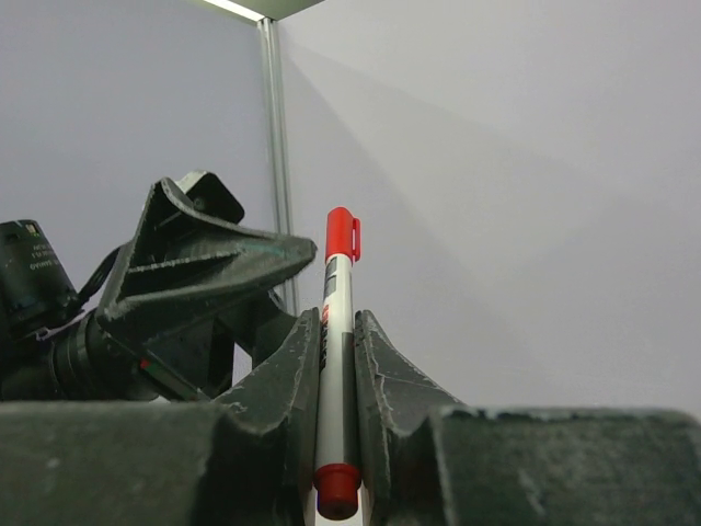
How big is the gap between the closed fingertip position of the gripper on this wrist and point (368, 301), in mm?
803

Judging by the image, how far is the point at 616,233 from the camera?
67.7cm

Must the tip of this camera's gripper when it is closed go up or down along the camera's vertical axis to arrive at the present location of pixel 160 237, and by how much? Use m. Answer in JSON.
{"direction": "up", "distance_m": 0.030}

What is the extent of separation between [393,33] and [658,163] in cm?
49.9

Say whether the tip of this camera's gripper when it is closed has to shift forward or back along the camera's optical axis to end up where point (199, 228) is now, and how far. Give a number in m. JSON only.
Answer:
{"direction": "forward", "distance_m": 0.070}

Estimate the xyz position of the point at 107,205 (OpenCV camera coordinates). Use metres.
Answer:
(-0.392, -0.093, 0.756)

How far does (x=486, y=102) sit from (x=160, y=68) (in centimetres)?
57.9

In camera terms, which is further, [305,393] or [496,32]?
[496,32]

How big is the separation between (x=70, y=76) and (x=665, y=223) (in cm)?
89.9

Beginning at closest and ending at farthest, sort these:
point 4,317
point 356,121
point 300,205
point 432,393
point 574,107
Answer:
point 432,393 < point 4,317 < point 574,107 < point 356,121 < point 300,205

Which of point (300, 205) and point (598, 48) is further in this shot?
point (300, 205)

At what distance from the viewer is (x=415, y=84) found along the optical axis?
84.8 centimetres

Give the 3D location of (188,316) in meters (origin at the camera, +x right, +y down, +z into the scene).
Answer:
(-0.063, 0.021, 0.182)

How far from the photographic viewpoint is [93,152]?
74.8 cm

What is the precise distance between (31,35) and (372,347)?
83.6 cm

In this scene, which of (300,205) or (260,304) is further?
(300,205)

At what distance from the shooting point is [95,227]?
0.739 m

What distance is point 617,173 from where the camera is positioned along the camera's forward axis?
2.194 feet

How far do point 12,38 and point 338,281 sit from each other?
0.776m

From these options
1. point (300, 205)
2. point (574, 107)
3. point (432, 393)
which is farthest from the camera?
point (300, 205)

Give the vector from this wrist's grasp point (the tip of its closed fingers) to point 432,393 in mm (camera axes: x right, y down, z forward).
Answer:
(18, 6, -67)

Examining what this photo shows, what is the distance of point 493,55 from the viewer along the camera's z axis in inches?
29.97

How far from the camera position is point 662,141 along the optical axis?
2.079 feet

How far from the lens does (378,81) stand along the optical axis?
2.941ft

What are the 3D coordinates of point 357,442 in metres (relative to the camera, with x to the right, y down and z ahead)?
(0.002, 0.038, 0.101)

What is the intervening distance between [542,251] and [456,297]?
16.7cm

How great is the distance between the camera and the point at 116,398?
23.9 centimetres
